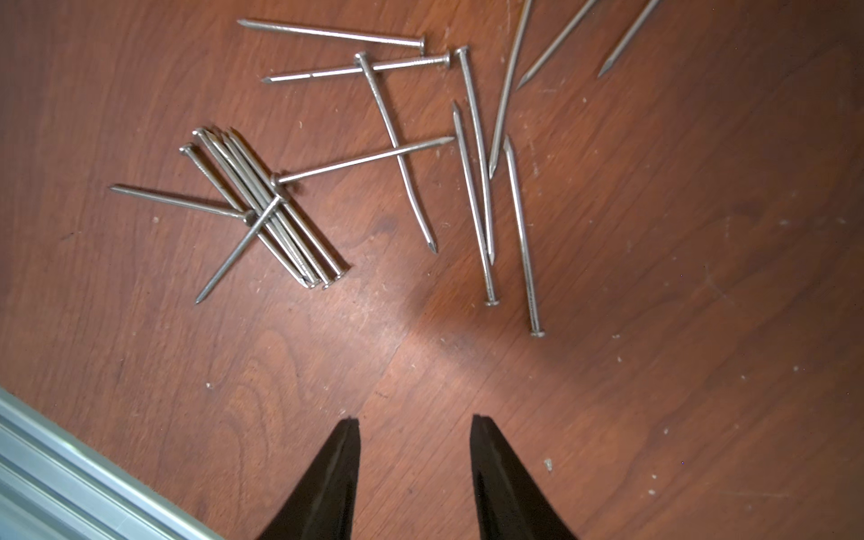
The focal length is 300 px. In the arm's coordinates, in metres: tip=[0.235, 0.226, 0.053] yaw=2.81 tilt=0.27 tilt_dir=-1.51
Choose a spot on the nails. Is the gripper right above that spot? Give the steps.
Nails: at (268, 209)
Where the gripper would land: (428, 363)
Gap right in the image: about -0.068 m
Gap up in the image: about 0.062 m
Image right, in the arm's axes = (cos(yaw), sin(yaw)) = (cos(2.81), sin(2.81)) = (-0.946, 0.326)
Image up, in the arm's axes = (-sin(yaw), cos(yaw)) = (-0.326, -0.946)
Move = gap right * image right + gap up * image up = -0.068 * (-0.946, 0.326) + 0.062 * (-0.326, -0.946) = (0.044, -0.081) m
Goal = tip + move = (0.235, 0.226) + (0.044, -0.081) = (0.279, 0.145) m
Length of the move = sqrt(0.044^2 + (-0.081)^2) = 0.092 m
Lined up (within 0.02 m)? 0.092 >= 0.02, so no
